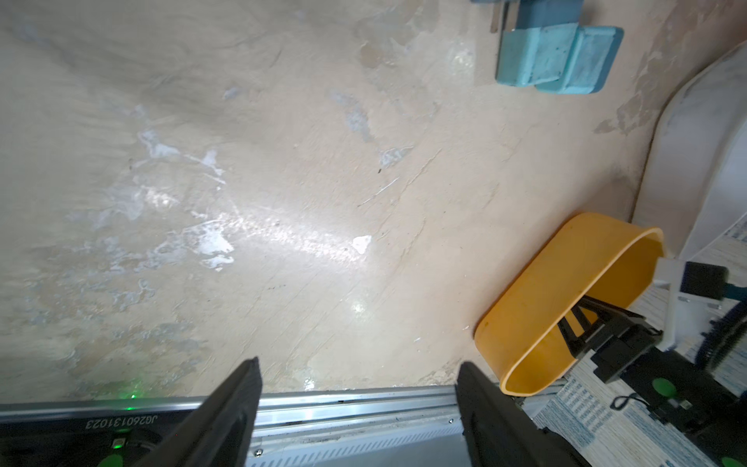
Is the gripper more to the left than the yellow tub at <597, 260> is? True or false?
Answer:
true
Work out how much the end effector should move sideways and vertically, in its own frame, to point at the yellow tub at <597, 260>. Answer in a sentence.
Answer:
To line the gripper up with the yellow tub at <597, 260> in its own frame, it should move 24.9 cm to the right and 6.6 cm down.
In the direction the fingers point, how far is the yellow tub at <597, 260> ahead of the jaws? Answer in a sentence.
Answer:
Along the tool axis, the yellow tub at <597, 260> sits beyond the tool tip by 17.2 cm.
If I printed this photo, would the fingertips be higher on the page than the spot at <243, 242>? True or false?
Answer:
False.
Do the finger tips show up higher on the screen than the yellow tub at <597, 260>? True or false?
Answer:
False.
